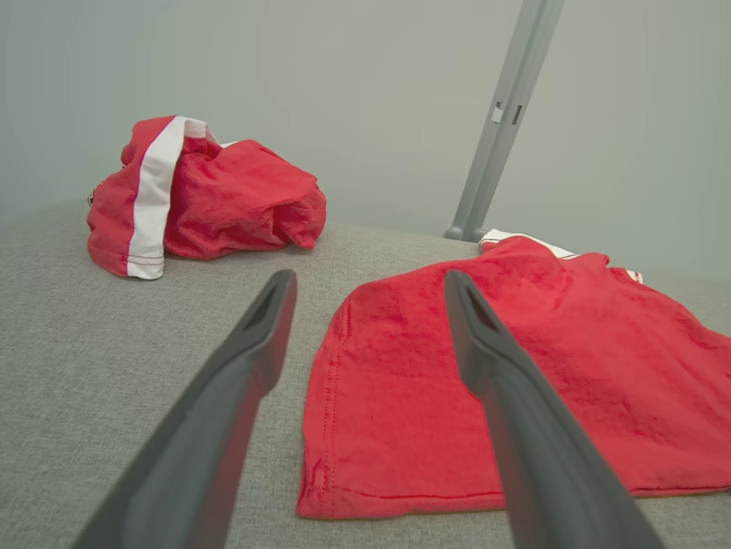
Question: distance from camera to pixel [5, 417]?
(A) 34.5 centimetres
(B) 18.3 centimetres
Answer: B

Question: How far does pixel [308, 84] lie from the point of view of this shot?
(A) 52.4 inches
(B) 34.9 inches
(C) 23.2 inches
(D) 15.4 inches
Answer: C

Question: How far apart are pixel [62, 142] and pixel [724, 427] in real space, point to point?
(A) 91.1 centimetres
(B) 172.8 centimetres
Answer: A

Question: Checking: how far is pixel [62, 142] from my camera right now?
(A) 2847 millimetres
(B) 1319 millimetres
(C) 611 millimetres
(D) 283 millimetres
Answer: C

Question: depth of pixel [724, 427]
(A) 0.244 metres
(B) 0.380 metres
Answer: A

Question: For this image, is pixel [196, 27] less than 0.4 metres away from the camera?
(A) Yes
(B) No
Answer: B

